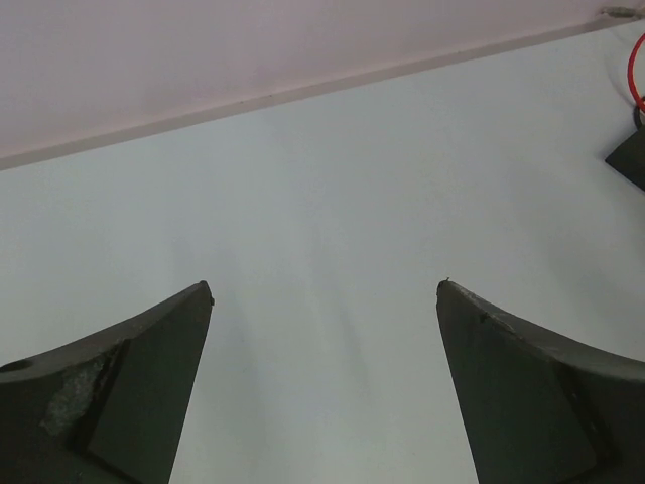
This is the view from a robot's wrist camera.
[INFO] the surface at [167, 132] observed depth: 46 centimetres
[INFO] range the surface at [167, 132] to the surface at [139, 286]: 19 centimetres
[INFO] sensor-to-surface at [139, 286] distance: 38 centimetres
[INFO] camera-to-surface at [350, 382] distance: 34 centimetres
[INFO] depth margin the surface at [356, 118] over the surface at [132, 358]: 38 centimetres
[INFO] line length the surface at [377, 294] to the surface at [350, 382]: 8 centimetres
